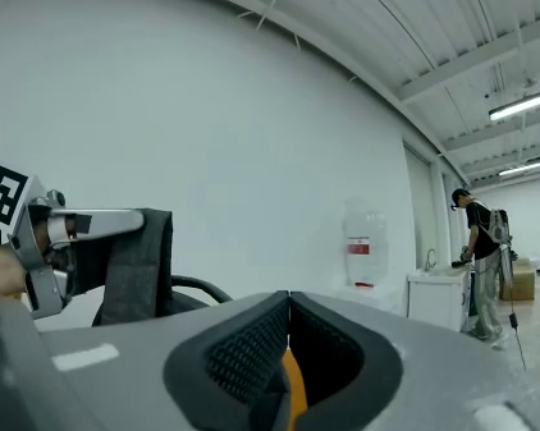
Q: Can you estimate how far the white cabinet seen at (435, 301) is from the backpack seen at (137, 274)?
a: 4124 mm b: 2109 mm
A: b
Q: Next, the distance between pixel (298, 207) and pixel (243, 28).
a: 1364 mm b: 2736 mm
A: a
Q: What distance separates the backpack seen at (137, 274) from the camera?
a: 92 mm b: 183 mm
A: b
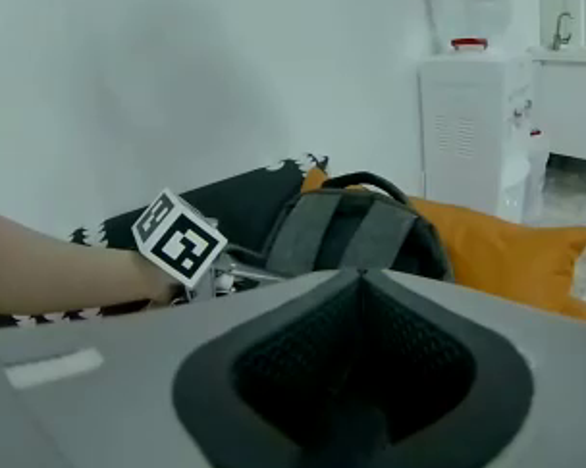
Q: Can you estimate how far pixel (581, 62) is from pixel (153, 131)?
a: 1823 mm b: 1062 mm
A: a
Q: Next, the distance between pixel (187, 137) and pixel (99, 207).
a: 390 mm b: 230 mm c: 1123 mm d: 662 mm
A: b
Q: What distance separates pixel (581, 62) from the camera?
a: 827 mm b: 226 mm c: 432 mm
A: a
